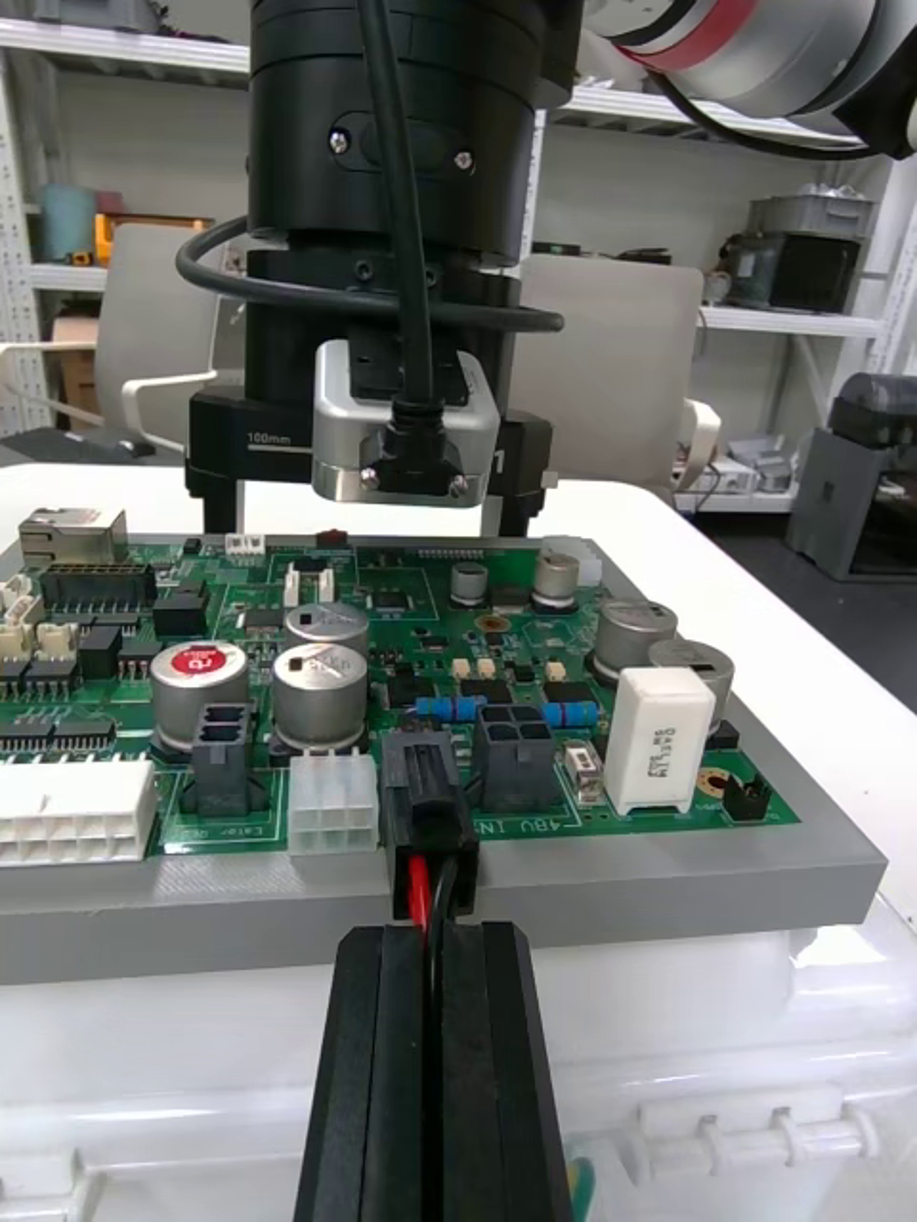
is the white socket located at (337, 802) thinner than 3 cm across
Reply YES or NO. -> YES.
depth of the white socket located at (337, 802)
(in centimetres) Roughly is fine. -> 12 cm.
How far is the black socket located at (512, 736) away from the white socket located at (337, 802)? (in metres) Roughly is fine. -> It's about 0.03 m.
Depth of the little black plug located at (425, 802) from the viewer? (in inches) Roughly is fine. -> It's about 5 in away.
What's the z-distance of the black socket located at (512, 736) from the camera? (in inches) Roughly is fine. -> I'd estimate 5 in.
